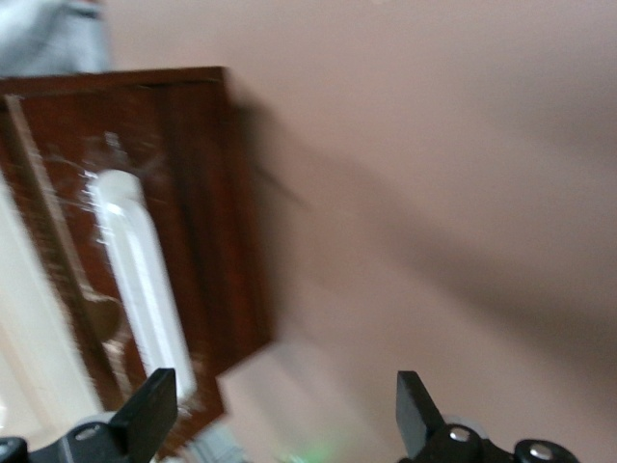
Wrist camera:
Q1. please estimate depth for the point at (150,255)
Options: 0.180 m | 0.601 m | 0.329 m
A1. 0.329 m

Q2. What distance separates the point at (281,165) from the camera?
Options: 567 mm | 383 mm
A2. 383 mm

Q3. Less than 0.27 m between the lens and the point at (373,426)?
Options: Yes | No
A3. No

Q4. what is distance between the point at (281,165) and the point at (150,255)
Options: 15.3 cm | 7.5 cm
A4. 15.3 cm

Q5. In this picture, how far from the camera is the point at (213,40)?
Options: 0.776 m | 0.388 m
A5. 0.388 m

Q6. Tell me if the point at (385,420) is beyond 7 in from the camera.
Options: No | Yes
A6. Yes

